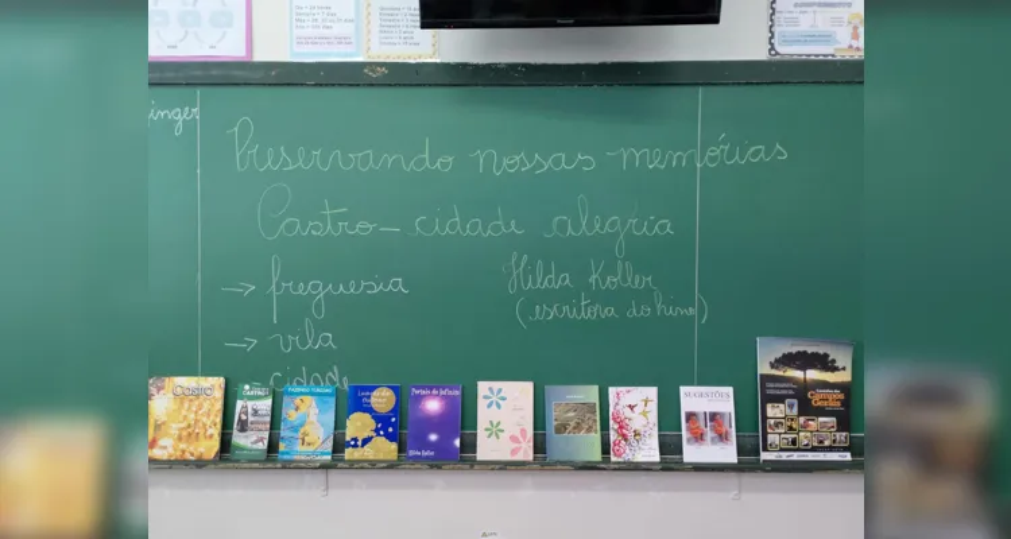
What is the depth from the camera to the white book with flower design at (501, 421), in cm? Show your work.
Opposite edges: (505, 381), (505, 461)
Real size parallel to the image plane ≈ 26.7 cm
Size in the image = 461 − 381 = 80 px
Focal length ≈ 680 px
Distance from the camera = focal length × real size / size in the image = 680 × 26.7 / 80 = 226.9 cm
